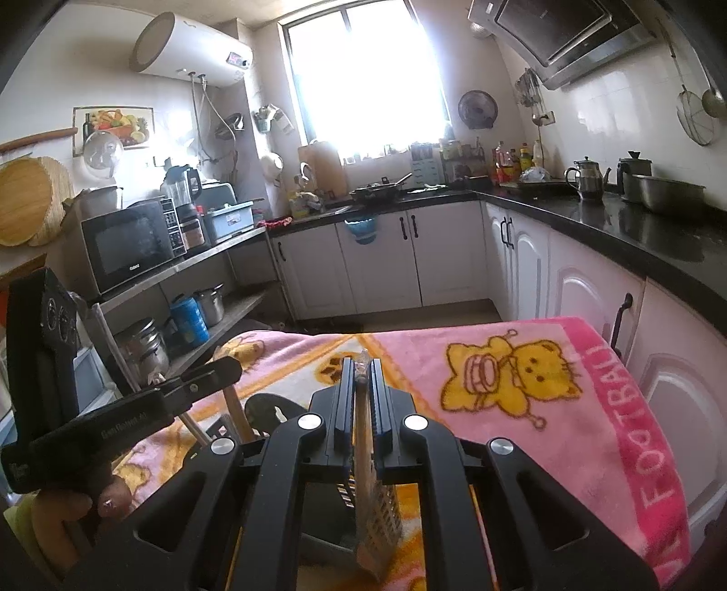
**Question:** What is the distance between the camera and the point at [219, 241]?
**Answer:** 128 cm

**Question:** How far is the point at [474, 124] from me, looking through this camera?
**Answer:** 156 cm

**Question:** How far does the camera sit from the point at [451, 308]?
**Answer:** 160 cm

**Question:** Depth estimate for the point at [287, 528], please.
**Answer:** 4 cm

**Question:** 65 cm: is the point at [355, 229] farther than that from the camera? Answer yes or no.
**Answer:** yes

**Question:** hey which is further back, the point at [243, 142] or the point at [584, 268]
**Answer:** the point at [243, 142]

**Question:** Roughly how far is the point at [243, 142] from the point at [287, 528] in the actual scene?
**Answer:** 214 cm

